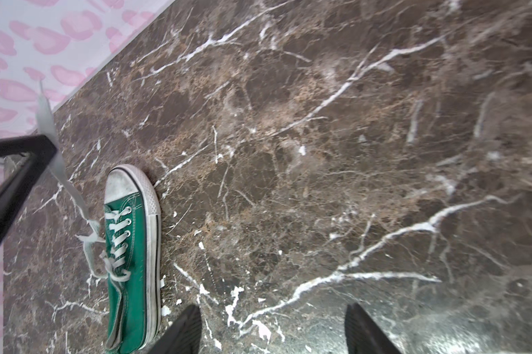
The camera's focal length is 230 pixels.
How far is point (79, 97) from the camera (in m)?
0.51
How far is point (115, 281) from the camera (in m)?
0.31
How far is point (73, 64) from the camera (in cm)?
50.0
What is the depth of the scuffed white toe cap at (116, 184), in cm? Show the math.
Physical size ≈ 4.6 cm
Edges: (111, 170), (121, 197)
Size in the image = √((121 − 111)² + (197 − 170)²) = 29 px
Depth = focal length × physical size ÷ size in the image = 230 × 4.6 ÷ 29 = 36.5 cm
